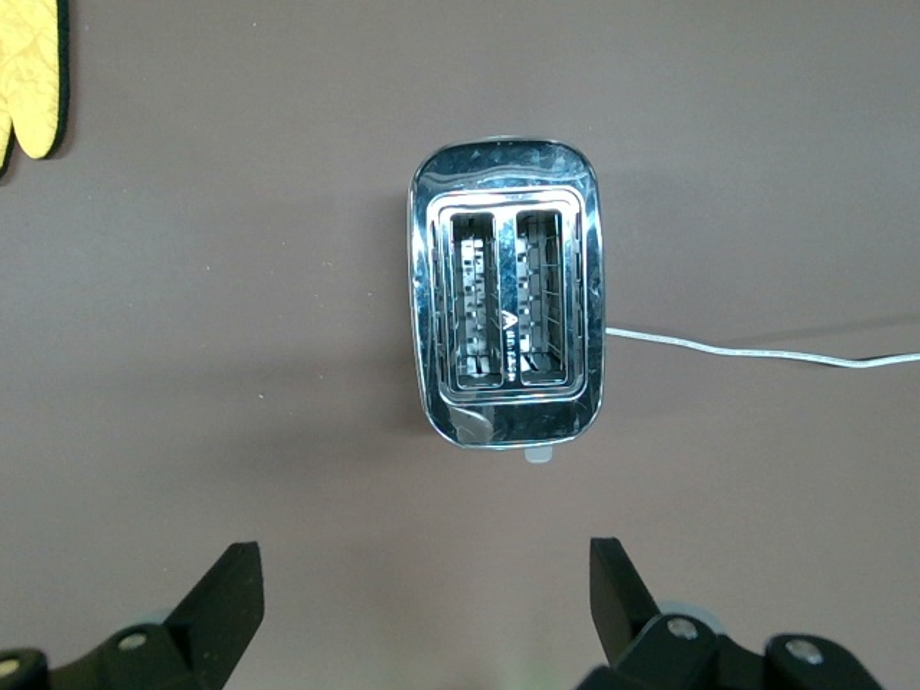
Question: Find the offset of the toaster located at x=506, y=309 from the fingertip point, expressed in the gripper frame.
Answer: Right by 4.8 centimeters / up by 5.6 centimeters / forward by 29.7 centimeters

